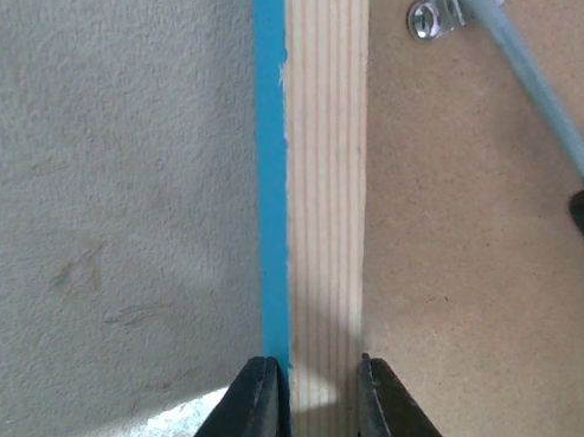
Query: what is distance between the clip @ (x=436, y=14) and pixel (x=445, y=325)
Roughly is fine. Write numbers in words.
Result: Seven centimetres.
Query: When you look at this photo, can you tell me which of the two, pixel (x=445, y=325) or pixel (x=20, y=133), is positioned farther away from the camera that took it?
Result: Pixel (x=445, y=325).
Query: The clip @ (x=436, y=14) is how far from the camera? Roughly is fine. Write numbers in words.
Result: Nine centimetres.
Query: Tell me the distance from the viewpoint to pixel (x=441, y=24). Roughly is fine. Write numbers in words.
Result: Nine centimetres.
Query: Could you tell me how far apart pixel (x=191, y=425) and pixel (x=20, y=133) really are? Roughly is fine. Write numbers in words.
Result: Seven centimetres.
